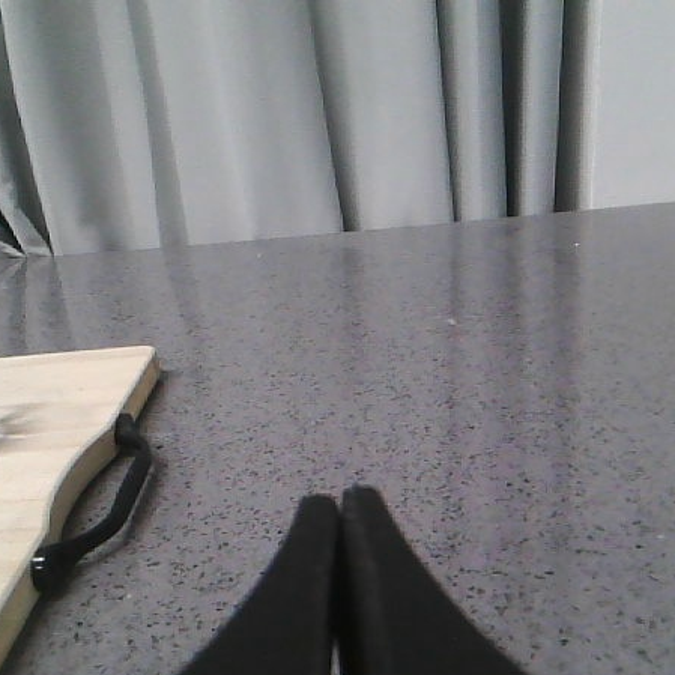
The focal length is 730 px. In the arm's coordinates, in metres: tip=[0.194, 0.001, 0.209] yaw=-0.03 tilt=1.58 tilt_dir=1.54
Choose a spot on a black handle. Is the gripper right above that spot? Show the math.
Black handle: pixel (54, 559)
Spot straight below the gripper: below the picture
Error right in the picture ~ -0.110 m
Error up in the picture ~ 0.117 m
Picture right, in the arm's axes = (cos(yaw), sin(yaw)) = (cos(-0.03), sin(-0.03)) = (1.000, -0.030)
Picture up, in the arm's axes = (-sin(yaw), cos(yaw)) = (0.030, 1.000)
Move = error right * picture right + error up * picture up = -0.110 * (1.000, -0.030) + 0.117 * (0.030, 1.000) = (-0.106, 0.120) m
Target = tip + move = (0.194, 0.001) + (-0.106, 0.120) = (0.088, 0.121) m
Distance to move = sqrt((-0.106)**2 + 0.120**2) = 0.160 m
Lined up (within 0.02 m)? 0.160 >= 0.02, so no
